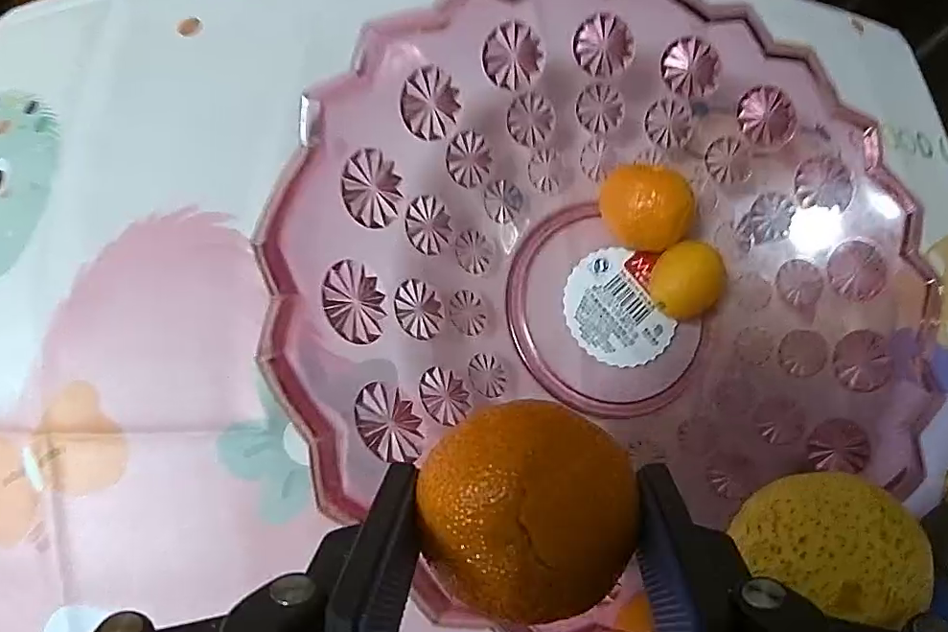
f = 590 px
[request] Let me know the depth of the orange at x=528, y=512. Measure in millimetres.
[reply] 96 millimetres
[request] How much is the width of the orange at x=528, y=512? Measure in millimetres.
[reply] 40 millimetres
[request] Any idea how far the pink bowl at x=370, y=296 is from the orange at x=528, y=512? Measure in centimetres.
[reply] 12.7 centimetres
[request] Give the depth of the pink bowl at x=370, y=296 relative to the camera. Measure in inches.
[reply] 8.0 inches
